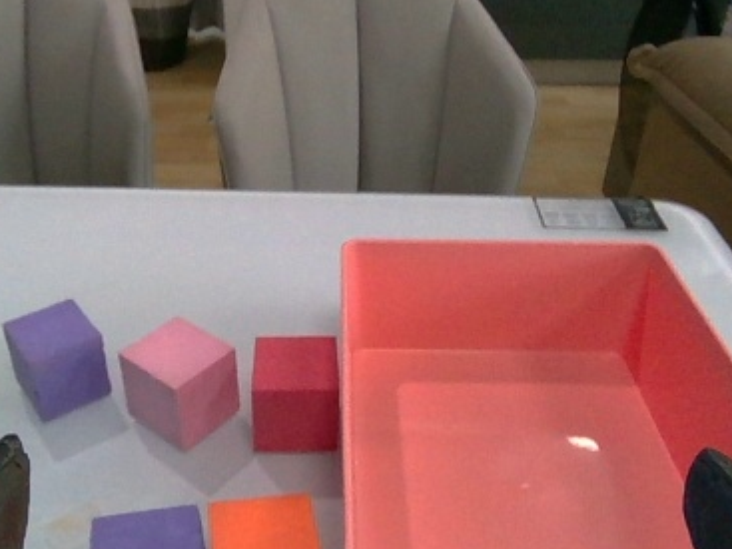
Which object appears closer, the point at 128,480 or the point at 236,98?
the point at 128,480

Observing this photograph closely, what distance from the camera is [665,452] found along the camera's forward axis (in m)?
0.59

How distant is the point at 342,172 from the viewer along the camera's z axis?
47.19 inches

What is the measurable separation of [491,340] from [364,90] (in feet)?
1.97

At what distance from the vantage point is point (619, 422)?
0.62m

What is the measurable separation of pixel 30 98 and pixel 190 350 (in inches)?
30.98

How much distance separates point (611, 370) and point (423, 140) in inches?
24.01

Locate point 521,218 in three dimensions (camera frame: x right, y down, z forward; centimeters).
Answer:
(17.1, -6.2, 90.7)

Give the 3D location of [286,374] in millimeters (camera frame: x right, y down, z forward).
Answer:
(-56, 70, 554)

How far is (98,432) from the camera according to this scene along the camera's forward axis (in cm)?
58.0

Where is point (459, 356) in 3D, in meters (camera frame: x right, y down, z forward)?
(0.077, 0.069, 0.672)

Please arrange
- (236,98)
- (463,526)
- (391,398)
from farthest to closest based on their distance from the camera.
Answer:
(236,98), (391,398), (463,526)

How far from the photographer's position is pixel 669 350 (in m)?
0.60

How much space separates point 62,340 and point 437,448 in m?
0.29

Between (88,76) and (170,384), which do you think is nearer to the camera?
(170,384)

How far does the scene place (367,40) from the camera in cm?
114.5

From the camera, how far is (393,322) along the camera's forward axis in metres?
0.66

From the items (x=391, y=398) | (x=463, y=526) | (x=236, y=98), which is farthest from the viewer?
(x=236, y=98)

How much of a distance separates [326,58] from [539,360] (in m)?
0.64

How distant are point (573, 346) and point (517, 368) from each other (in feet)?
0.18

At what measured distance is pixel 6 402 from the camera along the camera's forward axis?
60.1cm

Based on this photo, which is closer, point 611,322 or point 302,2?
point 611,322

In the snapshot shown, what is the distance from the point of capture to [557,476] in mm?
565
